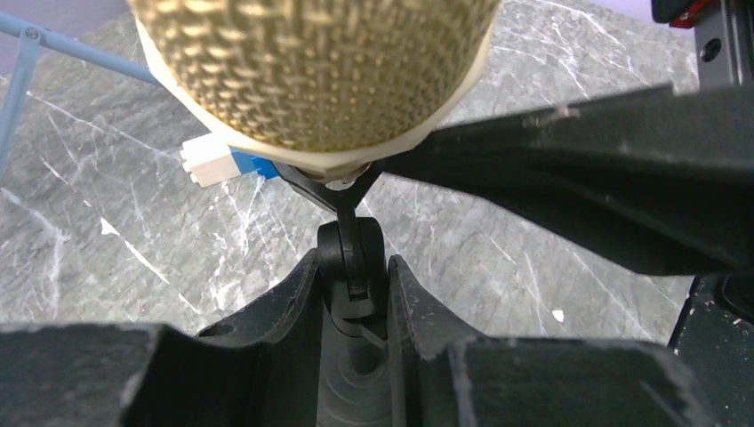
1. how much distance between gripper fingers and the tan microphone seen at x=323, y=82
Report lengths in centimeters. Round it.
10 centimeters
